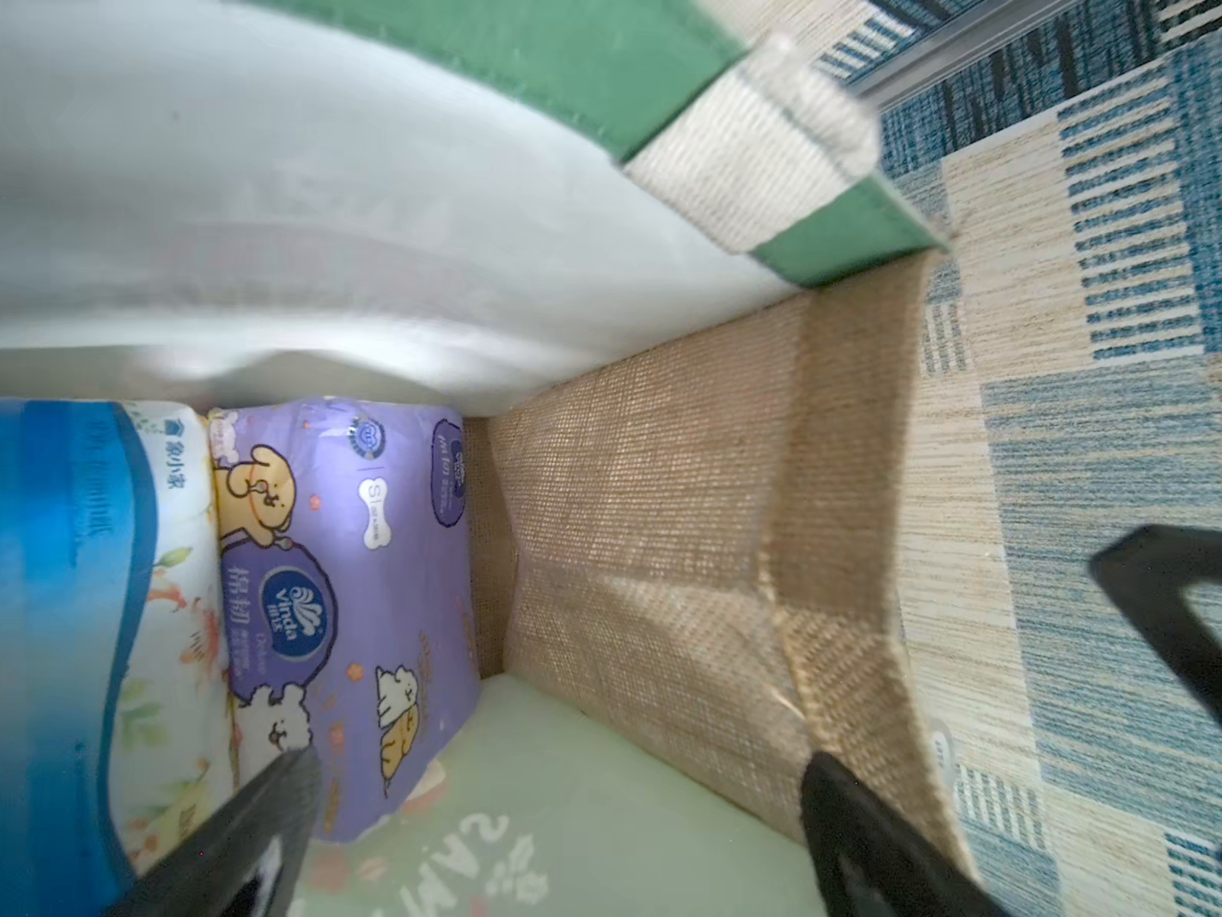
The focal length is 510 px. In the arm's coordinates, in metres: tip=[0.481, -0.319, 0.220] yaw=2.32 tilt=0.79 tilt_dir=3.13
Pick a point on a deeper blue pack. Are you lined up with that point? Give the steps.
Deeper blue pack: pixel (5, 634)
Spot straight below the gripper: (393, 616)
Offset right in the picture ≈ -0.094 m
Offset up in the picture ≈ 0.011 m (measured in the arm's xy plane; from this camera angle, the point appears below the landing spot)
Picture right, in the arm's axes = (cos(yaw), sin(yaw)) = (cos(2.32), sin(2.32)) = (-0.681, 0.732)
Picture up, in the arm's axes = (-sin(yaw), cos(yaw)) = (-0.732, -0.681)
Move = offset right × picture right + offset up × picture up = -0.094 × (-0.681, 0.732) + 0.011 × (-0.732, -0.681) = (0.056, -0.076) m
Target = tip + move = (0.481, -0.319) + (0.056, -0.076) = (0.537, -0.395) m
Distance to move = √(0.056² + (-0.076)²) = 0.094 m
Lined up (within 0.02 m)? 0.094 ≥ 0.02, so no
